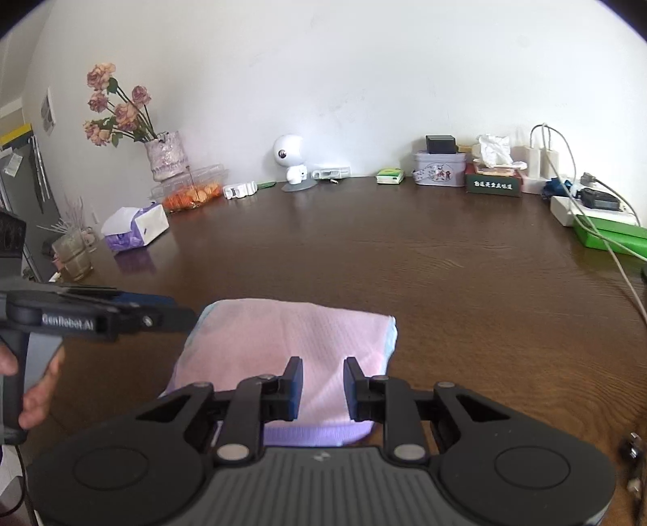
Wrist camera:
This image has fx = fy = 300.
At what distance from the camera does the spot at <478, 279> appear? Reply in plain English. The distance from the camera to the spot at <478, 279> is 27.2 centimeters.
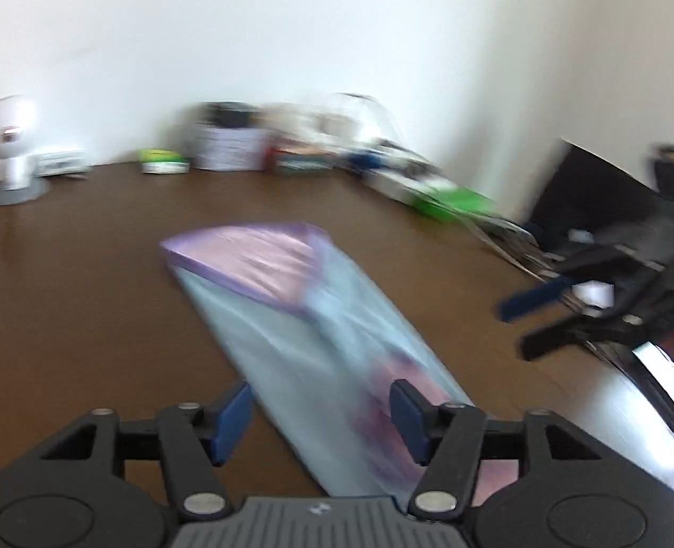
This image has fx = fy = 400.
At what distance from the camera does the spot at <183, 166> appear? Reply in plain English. The distance from the camera to the spot at <183, 166> is 53.0 centimeters.
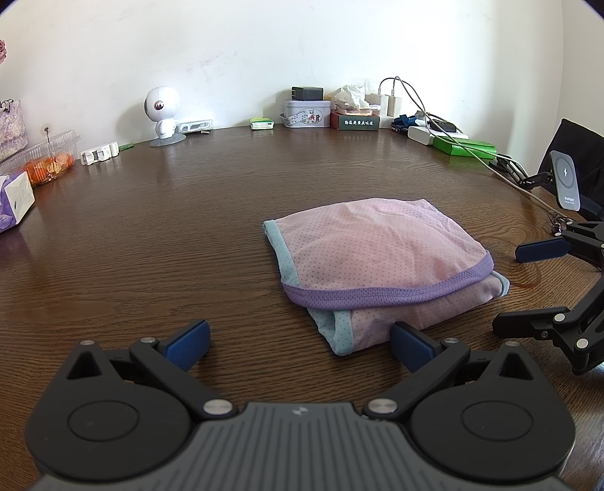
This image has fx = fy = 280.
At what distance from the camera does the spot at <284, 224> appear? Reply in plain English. The distance from the camera to the spot at <284, 224> is 22.2 centimeters.
